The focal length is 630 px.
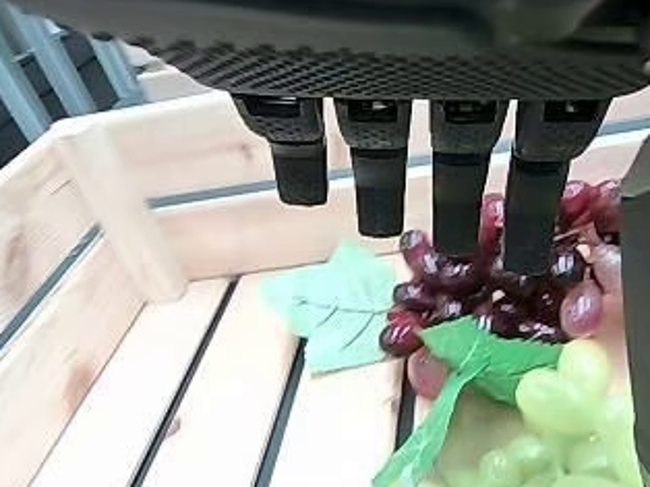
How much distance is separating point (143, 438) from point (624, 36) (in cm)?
29.1

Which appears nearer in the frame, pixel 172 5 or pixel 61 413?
pixel 172 5

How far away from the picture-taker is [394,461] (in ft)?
0.759

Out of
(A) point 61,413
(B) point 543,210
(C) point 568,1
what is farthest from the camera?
(A) point 61,413

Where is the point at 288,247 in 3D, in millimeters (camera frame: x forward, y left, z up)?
(422, 22, -3)

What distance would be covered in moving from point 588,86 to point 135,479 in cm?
26.9

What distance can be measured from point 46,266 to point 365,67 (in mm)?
359

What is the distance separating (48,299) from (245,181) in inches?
5.27

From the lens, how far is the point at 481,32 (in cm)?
6.3

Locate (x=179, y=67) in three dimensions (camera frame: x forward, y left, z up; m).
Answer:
(0.078, 0.016, 0.020)

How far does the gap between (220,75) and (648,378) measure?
2.76 inches

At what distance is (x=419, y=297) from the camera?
30.0 cm

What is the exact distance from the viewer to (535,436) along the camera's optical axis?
0.219 metres

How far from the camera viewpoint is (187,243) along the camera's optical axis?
0.442 m

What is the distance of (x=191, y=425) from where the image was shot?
0.302 metres

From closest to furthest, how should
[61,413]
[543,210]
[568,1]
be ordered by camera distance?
1. [568,1]
2. [543,210]
3. [61,413]

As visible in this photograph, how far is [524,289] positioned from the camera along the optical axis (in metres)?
0.285

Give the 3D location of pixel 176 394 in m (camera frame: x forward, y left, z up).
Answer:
(0.324, 0.072, -0.076)

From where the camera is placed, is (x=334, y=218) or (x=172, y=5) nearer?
(x=172, y=5)

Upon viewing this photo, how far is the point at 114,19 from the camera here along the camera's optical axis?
66 mm

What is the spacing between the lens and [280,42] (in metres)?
0.069

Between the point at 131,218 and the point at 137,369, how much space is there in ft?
0.398
